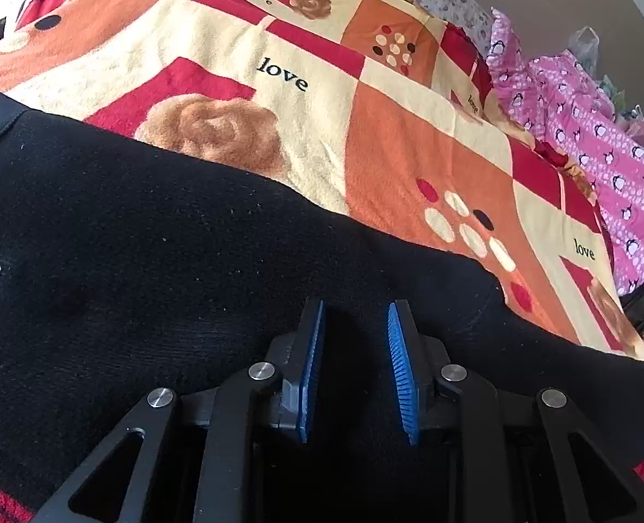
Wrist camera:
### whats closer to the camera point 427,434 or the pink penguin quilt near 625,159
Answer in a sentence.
Looking at point 427,434 and the pink penguin quilt near 625,159, the camera sits closer to point 427,434.

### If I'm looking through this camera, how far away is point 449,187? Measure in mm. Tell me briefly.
The z-distance from the camera to point 449,187 is 325 millimeters.

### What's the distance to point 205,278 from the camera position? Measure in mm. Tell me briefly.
The camera sees point 205,278 at a depth of 106 millimeters.

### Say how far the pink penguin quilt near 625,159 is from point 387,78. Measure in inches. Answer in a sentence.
Measured in 3D, the distance from the pink penguin quilt near 625,159 to point 387,78 is 38.8 inches.

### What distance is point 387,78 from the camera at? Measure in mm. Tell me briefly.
The distance between the lens and point 387,78 is 353 millimeters.

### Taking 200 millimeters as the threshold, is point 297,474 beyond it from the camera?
no

